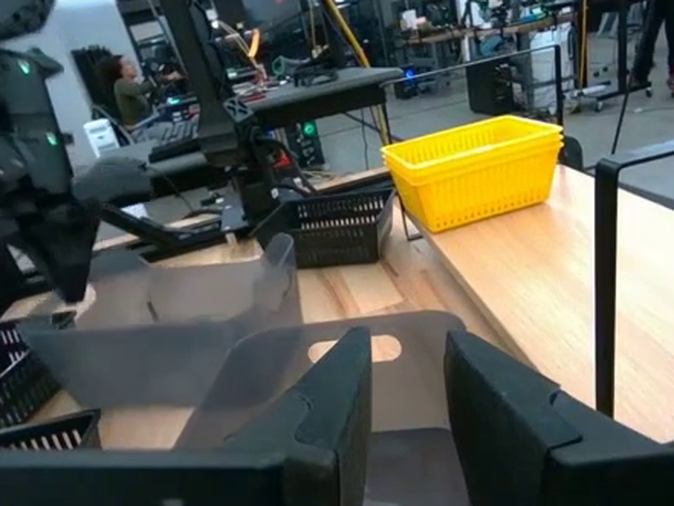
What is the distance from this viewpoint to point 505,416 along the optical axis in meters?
0.07

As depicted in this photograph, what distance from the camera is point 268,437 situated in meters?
0.06

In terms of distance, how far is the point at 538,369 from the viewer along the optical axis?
11.04 inches

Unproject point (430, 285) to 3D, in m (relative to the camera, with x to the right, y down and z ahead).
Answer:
(0.092, 0.032, 0.483)

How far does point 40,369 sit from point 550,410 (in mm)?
502

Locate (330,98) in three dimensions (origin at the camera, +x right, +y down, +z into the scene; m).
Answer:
(-0.013, -0.370, 1.198)

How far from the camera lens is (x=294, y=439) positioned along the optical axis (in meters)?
0.06

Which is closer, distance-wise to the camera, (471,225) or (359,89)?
(471,225)

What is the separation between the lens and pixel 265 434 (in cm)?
6.2

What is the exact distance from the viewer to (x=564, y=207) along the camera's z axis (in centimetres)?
49.6

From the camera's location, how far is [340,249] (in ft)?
1.83

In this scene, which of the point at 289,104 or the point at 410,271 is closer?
the point at 410,271

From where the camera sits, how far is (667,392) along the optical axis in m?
0.24

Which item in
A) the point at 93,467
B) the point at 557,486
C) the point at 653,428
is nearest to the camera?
the point at 93,467

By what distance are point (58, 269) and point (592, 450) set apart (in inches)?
17.58

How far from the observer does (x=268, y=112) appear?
1208mm

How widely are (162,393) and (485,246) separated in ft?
1.01

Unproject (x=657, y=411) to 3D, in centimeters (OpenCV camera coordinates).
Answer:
(15.9, 7.9, 23.4)

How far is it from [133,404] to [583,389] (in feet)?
1.17

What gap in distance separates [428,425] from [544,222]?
9.93 inches

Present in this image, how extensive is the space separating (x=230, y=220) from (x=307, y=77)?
0.71m

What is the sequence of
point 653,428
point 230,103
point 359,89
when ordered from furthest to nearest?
point 359,89
point 230,103
point 653,428

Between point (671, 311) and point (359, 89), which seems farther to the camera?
point (359, 89)
